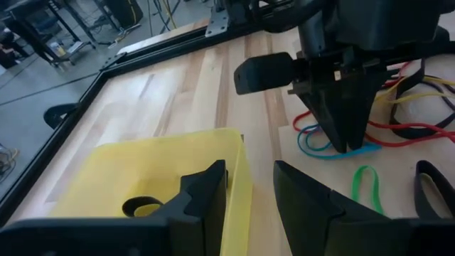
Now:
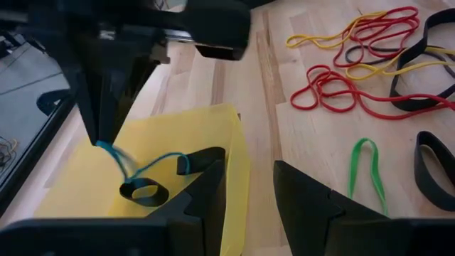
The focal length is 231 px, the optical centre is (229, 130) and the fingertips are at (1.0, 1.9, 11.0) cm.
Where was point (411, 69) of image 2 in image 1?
[409, 98]
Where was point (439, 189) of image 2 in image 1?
[437, 217]
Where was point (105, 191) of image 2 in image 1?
[108, 208]
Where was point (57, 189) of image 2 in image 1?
[63, 202]
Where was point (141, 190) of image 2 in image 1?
[144, 208]
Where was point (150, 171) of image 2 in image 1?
[153, 189]
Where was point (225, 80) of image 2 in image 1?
[228, 103]
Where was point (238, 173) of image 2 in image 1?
[241, 196]
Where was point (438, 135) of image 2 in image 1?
[436, 164]
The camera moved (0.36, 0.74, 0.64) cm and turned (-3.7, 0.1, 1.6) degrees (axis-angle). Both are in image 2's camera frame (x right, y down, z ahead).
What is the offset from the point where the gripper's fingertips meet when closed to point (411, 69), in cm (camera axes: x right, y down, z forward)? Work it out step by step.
Same point in image 1: (409, 98)
Lens distortion: small
With the camera's turn undone = (409, 98) rotated by (3.7, -0.1, -1.6) degrees = (409, 78)
Parallax in y = 78 - 69 = 9 px, too small to triangulate
Depth ≈ 21.3 cm
Right of the camera ≈ 17.0 cm
Down from the camera ≈ -5.7 cm
From the fingertips = (right, down, depth) - fingertips = (17.0, -5.7, 21.3) - (1.0, 1.9, 11.0) = (16.0, -7.6, 10.3) cm
Between the fingers? no
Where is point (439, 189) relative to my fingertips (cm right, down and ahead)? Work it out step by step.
Same point in image 1: (437, 217)
Lens distortion: small
With the camera's turn undone = (437, 217) rotated by (3.7, -0.1, -1.6) degrees = (434, 195)
Parallax in y = 195 - 189 = 6 px, too small to triangulate
Depth ≈ 15.5 cm
Right of the camera ≈ 14.3 cm
Down from the camera ≈ 4.1 cm
From the fingertips = (right, down, depth) - fingertips = (14.3, 4.1, 15.5) - (1.0, 1.9, 11.0) = (13.3, 2.2, 4.5) cm
Between the fingers? no
